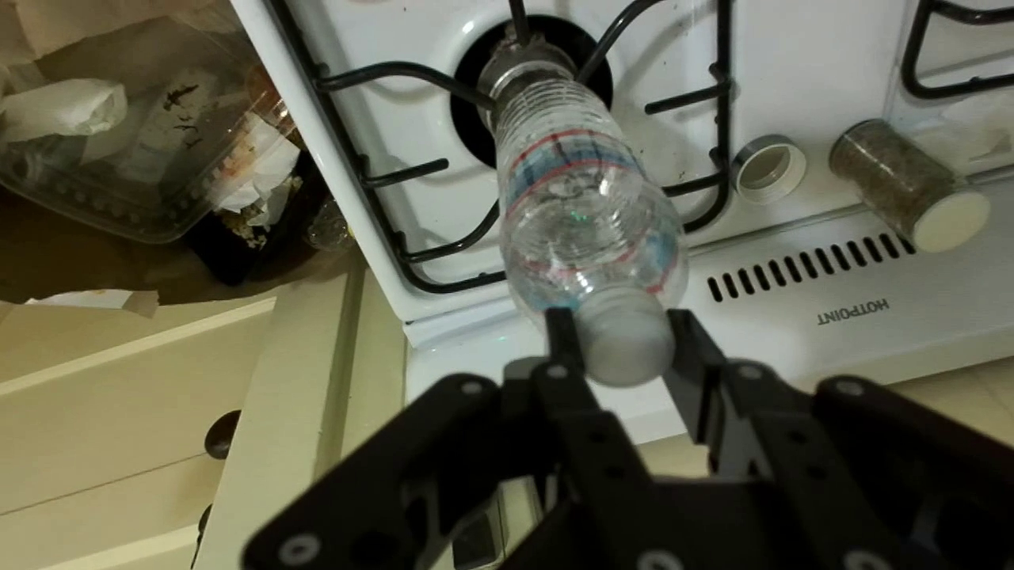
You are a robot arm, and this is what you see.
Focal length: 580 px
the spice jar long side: 10 centimeters
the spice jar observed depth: 33 centimeters
